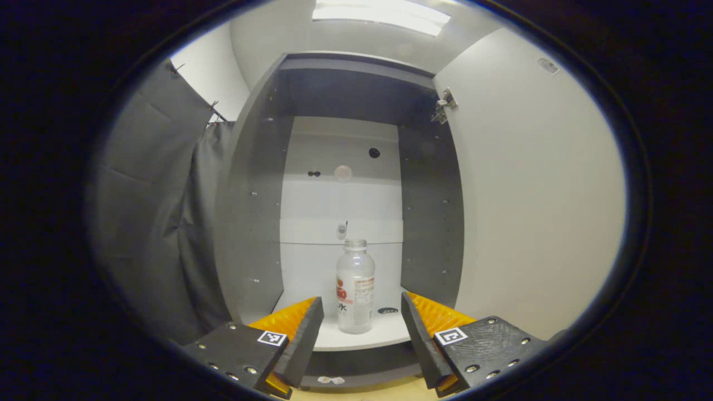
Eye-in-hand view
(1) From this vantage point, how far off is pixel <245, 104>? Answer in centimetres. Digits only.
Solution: 21.1
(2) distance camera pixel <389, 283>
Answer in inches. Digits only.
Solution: 21.2
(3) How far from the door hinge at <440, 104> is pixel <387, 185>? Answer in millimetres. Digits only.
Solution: 349
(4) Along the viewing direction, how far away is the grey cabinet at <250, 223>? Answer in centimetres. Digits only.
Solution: 28.0
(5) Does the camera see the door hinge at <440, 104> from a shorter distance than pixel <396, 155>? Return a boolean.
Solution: True
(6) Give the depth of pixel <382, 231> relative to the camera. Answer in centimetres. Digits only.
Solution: 56.3
